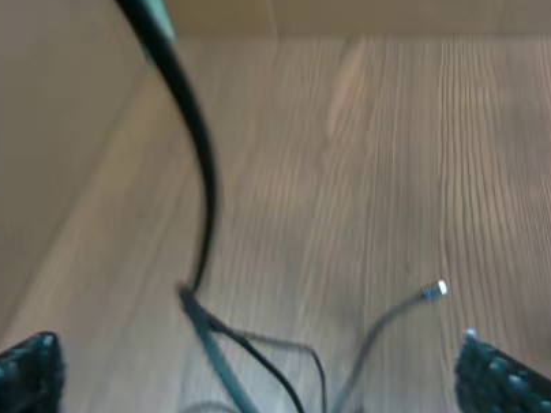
Question: Is the spot at [503, 293] out past 97 centimeters from the camera?
Answer: Nope

Question: how far away is the spot at [141, 183] from the camera in this shot
Use cm. Use a full sentence.
Answer: In this image, the depth of the spot at [141, 183] is roughly 69.2 centimeters.

Question: Work out whether the spot at [527, 220] or the spot at [416, 138] is the more distant one. Use a full sentence.
Answer: Between the spot at [527, 220] and the spot at [416, 138], the object deeper in the scene is the spot at [416, 138].

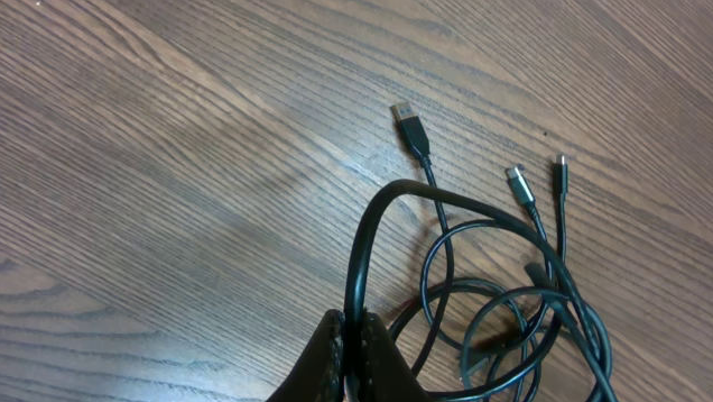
Question: Is the spot at [148, 254] out past 10 centimeters from the camera?
Answer: Yep

Question: how far away is the spot at [167, 153] from the camera in this shot
Use cm. Use a full sentence.
Answer: In this image, the depth of the spot at [167, 153] is roughly 23.1 centimeters.

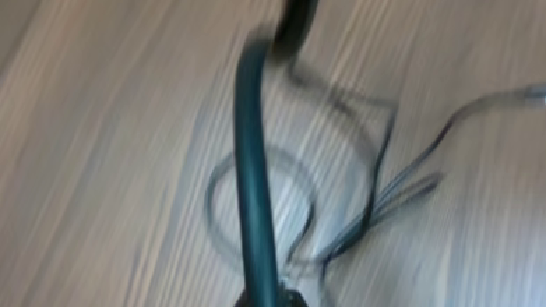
Question: Is the spot at [432, 267] out past 30 centimeters from the camera?
Answer: Yep

Question: how far away is the spot at [398, 166] from the camera in this shot
Use cm. Use a full sentence.
Answer: In this image, the depth of the spot at [398, 166] is roughly 44.8 centimeters.

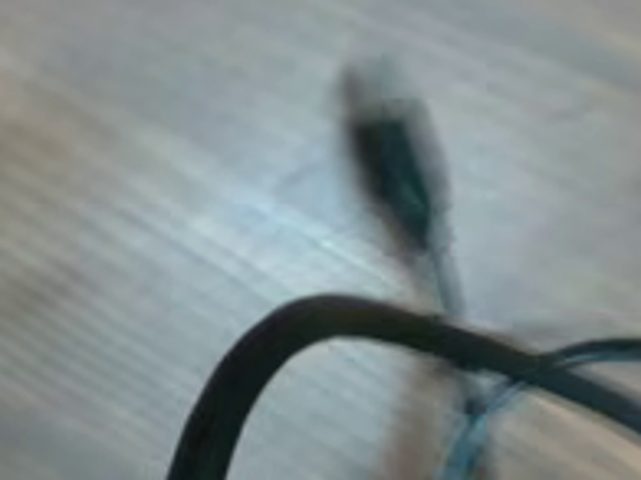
Question: Is the spot at [152, 116] out past 40 centimeters from the camera?
Answer: Nope

Question: how far away is the spot at [353, 366] from the camera in this shot
Use cm. Use a full sentence.
Answer: In this image, the depth of the spot at [353, 366] is roughly 26.5 centimeters.

